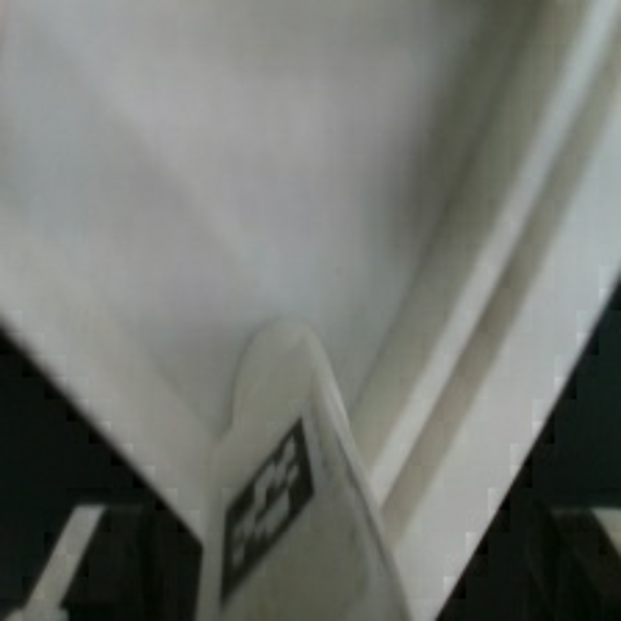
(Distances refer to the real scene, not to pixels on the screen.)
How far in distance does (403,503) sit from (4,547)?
127 mm

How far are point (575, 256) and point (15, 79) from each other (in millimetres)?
156

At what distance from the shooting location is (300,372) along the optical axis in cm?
10.4

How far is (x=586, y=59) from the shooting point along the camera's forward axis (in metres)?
0.117

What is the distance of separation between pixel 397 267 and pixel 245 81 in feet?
0.194

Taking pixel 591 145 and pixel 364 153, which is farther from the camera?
pixel 364 153

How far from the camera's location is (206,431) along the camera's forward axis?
5.62 inches

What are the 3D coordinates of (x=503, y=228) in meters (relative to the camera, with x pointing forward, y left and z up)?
(0.121, -0.052, 0.012)

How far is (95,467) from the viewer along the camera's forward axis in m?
0.141

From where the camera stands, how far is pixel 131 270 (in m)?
0.133

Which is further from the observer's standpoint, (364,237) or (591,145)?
(364,237)

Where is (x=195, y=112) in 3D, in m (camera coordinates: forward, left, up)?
(0.129, 0.035, 0.032)

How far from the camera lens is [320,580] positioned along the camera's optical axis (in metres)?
0.071

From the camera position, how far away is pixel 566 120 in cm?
11.8

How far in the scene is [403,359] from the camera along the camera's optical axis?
13.6cm

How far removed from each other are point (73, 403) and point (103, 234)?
3.2 centimetres

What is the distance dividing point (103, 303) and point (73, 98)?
0.112 ft

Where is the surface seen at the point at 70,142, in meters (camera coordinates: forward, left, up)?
(0.125, 0.070, 0.026)

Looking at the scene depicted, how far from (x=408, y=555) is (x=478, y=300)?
0.151ft

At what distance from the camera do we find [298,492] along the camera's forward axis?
8.6 cm
